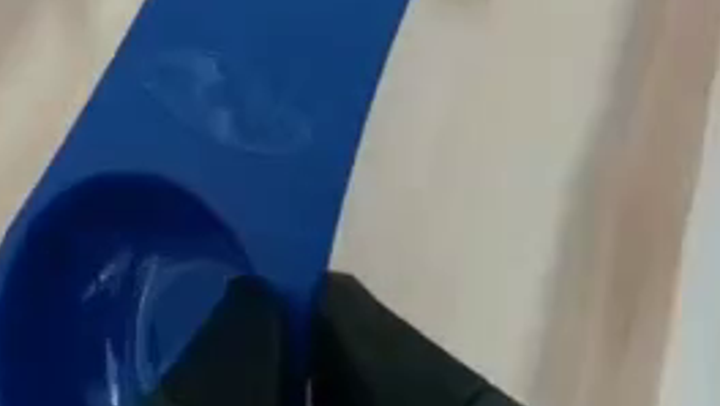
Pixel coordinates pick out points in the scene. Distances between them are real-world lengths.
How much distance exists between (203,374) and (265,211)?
0.033m

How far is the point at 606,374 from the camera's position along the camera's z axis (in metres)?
0.267

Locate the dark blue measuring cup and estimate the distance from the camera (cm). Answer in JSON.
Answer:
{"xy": [230, 183], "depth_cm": 10.8}

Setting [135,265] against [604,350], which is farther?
[604,350]

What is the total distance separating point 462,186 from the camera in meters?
0.277

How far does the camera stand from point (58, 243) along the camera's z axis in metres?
0.116

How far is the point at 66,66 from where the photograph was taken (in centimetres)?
25.5

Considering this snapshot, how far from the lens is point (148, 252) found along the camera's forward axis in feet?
0.391

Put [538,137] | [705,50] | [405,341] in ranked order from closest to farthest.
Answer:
[405,341] < [538,137] < [705,50]

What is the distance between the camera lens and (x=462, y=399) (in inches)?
2.97

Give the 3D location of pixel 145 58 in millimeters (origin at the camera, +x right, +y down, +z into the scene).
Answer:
(-28, -19, 114)

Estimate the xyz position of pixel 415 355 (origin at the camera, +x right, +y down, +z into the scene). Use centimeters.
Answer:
(0.5, 1.4, 8.4)

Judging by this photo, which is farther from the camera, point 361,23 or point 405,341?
point 361,23

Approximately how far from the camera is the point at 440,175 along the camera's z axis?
0.277 metres

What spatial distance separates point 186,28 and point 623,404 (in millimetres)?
196

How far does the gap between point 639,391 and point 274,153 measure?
19.2cm

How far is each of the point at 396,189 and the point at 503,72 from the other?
0.195 ft

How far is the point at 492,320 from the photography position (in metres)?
0.263
